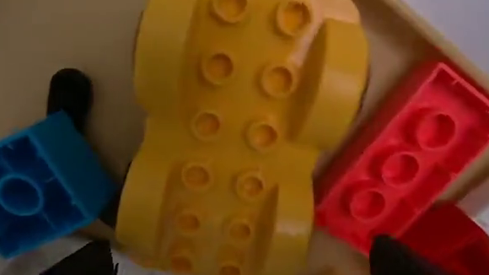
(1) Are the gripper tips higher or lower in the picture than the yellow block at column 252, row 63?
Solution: Lower
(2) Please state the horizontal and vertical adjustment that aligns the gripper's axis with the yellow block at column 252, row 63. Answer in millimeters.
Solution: 2 millimeters right, 51 millimeters up
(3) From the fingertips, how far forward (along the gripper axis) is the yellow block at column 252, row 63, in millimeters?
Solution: Approximately 16 millimeters
